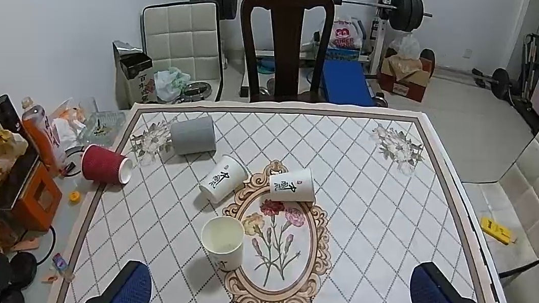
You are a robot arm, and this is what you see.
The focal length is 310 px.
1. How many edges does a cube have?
12 edges
2. The grey cup at (x=193, y=135) width? (in centimeters)
10.6 cm
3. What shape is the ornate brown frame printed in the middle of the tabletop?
An oval
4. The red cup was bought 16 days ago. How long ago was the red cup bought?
16 days ago
5. Out of the red ribbed cup at (x=106, y=163) and the table at (x=384, y=287), which one is the farther away?
The red ribbed cup
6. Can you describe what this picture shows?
Several cups, some upright and some on their sides, are on a table with a floral and lattice pattern, in a cluttered room with a chair and weights behind it.
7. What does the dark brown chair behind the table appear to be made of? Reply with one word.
Wood
